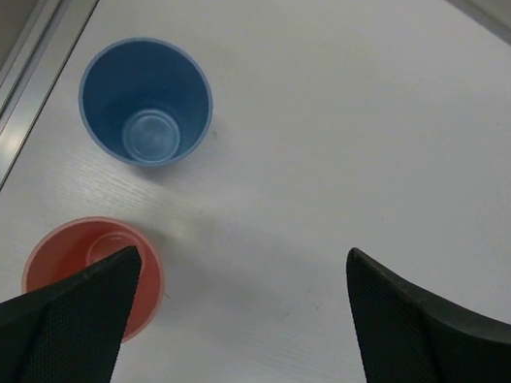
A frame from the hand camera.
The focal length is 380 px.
### How far in the gripper's pointing direction does the blue cup at column 144, row 91 lie beyond the fingertips, in centimetres?
21.3 cm more.

### does the gripper's pointing line pass within 5 cm of the blue cup at column 144, row 91
No

